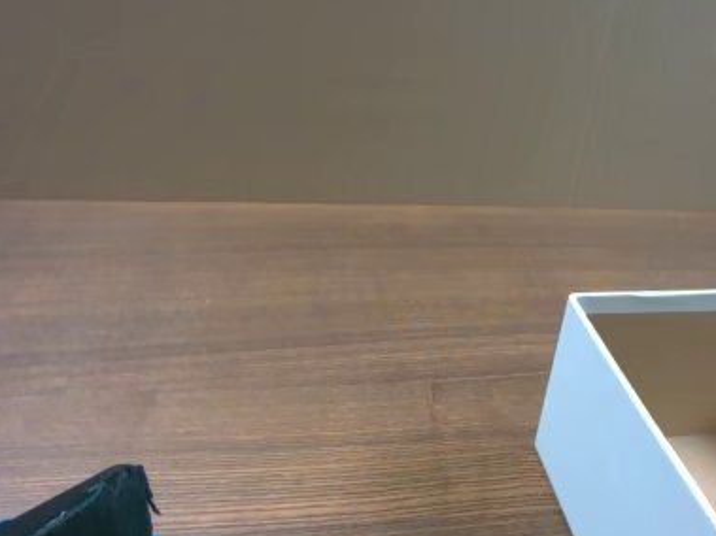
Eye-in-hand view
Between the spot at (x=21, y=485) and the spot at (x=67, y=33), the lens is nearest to the spot at (x=21, y=485).
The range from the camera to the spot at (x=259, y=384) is 380 millimeters.
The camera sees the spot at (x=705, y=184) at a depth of 615 millimeters.
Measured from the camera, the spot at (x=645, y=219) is 608 millimeters away.
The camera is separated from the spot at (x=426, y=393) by 372 millimeters.
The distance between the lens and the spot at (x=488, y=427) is 347 millimeters.
